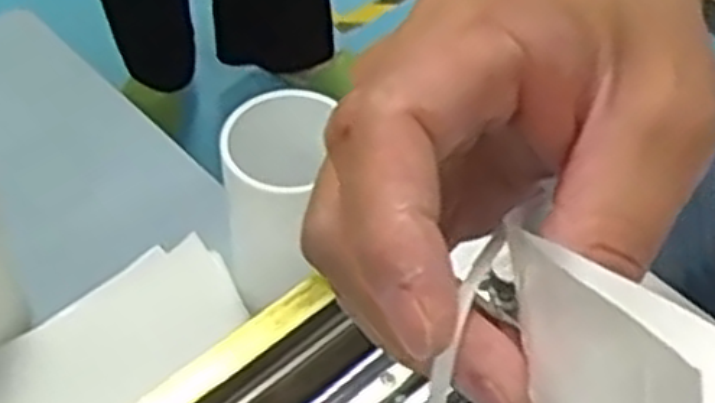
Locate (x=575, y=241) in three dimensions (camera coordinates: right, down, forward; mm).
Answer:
(43, 8, 205)

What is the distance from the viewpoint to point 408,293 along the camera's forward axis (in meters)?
0.174

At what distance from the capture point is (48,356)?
72.0 cm

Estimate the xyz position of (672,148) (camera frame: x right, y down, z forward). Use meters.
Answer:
(0.064, -0.011, 0.210)

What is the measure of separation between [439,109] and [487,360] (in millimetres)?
48

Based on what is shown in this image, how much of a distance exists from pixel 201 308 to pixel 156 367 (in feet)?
0.179

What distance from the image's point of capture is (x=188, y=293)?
0.751 meters

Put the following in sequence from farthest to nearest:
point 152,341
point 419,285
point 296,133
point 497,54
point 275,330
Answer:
point 152,341 > point 296,133 > point 275,330 > point 497,54 > point 419,285

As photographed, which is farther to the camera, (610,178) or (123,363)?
(123,363)

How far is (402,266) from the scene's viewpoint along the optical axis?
175 mm

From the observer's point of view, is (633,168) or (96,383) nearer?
(633,168)

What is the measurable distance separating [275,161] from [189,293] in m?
0.148

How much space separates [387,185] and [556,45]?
0.173 feet

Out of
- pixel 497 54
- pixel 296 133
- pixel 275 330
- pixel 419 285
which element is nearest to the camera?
pixel 419 285

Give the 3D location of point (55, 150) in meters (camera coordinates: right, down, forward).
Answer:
(-0.261, -0.044, 0.867)

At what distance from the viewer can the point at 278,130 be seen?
2.160 ft

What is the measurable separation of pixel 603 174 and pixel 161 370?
1.872 feet

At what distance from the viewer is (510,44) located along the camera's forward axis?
0.656 feet

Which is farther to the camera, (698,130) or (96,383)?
(96,383)

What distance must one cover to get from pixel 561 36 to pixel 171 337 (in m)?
0.581

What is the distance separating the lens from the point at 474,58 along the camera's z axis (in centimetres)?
19.5

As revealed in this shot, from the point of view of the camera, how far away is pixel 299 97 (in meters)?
0.659

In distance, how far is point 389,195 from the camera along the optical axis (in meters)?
0.177
